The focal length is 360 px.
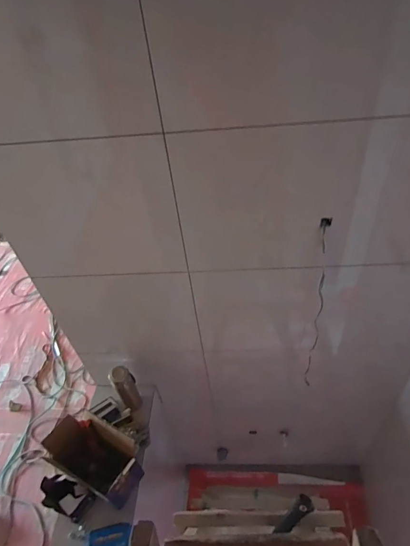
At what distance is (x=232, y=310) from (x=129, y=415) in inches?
30.49

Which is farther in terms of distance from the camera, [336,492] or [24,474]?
[24,474]

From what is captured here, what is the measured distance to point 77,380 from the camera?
2536 mm

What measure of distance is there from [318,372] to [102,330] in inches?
45.06

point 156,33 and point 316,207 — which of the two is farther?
point 316,207

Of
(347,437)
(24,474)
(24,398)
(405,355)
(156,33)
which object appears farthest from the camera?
(24,398)

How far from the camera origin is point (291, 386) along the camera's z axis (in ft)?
6.229

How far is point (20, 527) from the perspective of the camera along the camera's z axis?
1.833 m

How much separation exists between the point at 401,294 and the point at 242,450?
115.3 centimetres

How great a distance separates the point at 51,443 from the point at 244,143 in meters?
1.494

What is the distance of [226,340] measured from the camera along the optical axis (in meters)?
1.912

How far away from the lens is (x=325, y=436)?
185.4cm

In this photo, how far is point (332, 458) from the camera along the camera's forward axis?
6.017 ft

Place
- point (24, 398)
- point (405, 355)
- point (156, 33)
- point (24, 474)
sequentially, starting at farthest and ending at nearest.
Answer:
point (24, 398) > point (24, 474) > point (405, 355) > point (156, 33)

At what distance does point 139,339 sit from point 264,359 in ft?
2.351

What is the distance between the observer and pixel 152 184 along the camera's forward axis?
1.498 metres

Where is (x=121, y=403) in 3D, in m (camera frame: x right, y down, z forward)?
(-0.327, 0.512, 1.386)

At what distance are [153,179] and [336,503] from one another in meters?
1.850

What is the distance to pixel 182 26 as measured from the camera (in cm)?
74.9

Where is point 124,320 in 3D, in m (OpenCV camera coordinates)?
(-0.342, 0.206, 1.538)

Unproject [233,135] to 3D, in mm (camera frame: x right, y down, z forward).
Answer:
(138, -643, 1725)

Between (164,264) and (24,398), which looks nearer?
(164,264)

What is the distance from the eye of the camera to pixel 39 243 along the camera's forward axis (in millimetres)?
1152
